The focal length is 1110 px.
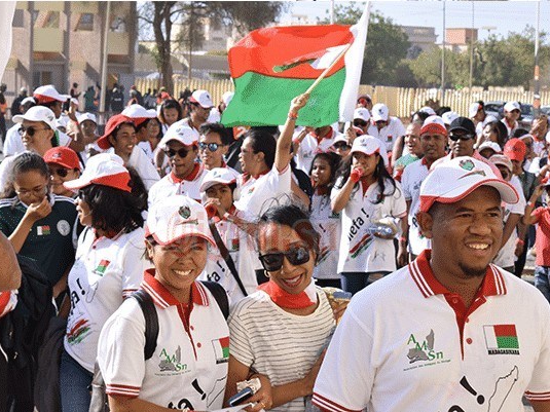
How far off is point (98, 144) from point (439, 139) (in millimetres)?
3191

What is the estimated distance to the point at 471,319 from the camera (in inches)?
139

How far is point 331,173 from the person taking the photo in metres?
9.68

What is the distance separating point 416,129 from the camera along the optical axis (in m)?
12.5

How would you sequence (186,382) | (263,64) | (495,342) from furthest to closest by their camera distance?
(263,64) > (186,382) > (495,342)

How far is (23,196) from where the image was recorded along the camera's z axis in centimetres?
657

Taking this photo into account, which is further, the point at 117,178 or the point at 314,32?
the point at 314,32

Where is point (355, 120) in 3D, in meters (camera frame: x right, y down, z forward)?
(1.13, -1.21, 15.74)

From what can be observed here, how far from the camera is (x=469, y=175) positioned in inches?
139

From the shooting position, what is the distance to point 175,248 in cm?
433

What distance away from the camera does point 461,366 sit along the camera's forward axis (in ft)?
11.4

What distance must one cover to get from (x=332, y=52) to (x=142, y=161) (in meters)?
2.35

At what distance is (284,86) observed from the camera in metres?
7.79

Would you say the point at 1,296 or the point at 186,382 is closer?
the point at 186,382

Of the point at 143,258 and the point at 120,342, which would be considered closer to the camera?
the point at 120,342

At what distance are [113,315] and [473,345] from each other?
1408 millimetres

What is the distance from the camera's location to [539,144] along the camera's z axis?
714 inches

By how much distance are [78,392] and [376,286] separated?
209 cm

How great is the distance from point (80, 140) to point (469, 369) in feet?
27.9

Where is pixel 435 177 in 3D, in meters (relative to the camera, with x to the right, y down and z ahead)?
(0.52, -0.09, 3.61)

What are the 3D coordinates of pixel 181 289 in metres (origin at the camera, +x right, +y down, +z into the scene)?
(-0.36, 0.32, 4.29)

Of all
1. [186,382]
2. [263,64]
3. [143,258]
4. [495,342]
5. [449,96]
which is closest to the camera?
[495,342]

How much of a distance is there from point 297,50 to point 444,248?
472 cm
